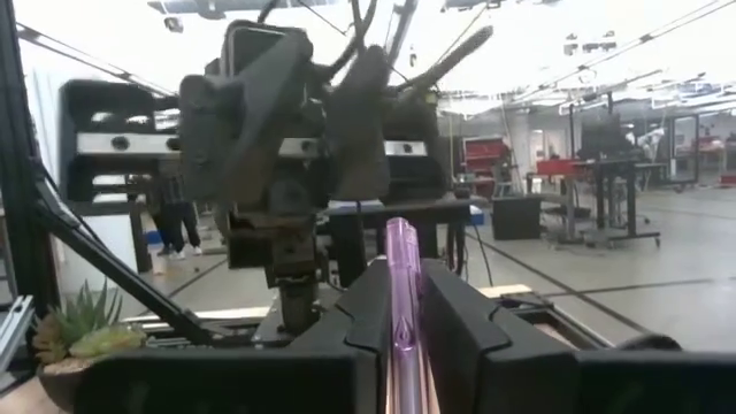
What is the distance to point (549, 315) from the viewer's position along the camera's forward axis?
54.0 centimetres

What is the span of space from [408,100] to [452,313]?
17.1 centimetres

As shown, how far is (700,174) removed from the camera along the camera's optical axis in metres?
4.468

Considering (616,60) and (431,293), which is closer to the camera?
(431,293)

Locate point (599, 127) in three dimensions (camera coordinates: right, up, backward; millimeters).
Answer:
(2767, 989, -4466)

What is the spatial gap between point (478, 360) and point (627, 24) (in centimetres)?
533.0

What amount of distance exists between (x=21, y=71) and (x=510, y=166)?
470.0 centimetres

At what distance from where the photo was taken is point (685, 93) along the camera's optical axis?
439.5 centimetres

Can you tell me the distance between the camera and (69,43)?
3.252m

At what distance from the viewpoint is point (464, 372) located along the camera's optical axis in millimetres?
68

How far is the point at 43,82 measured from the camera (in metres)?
3.359

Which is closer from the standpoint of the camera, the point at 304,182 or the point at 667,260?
the point at 304,182

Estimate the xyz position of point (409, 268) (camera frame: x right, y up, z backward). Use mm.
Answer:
(11, -16, -102)

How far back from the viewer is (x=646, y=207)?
460.0 centimetres

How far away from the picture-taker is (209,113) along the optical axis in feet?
0.526

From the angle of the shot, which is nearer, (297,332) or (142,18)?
(297,332)

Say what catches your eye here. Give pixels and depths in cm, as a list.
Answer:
- translucent purple pen (400, 248): 10.5 cm

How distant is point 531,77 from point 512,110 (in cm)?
45.4
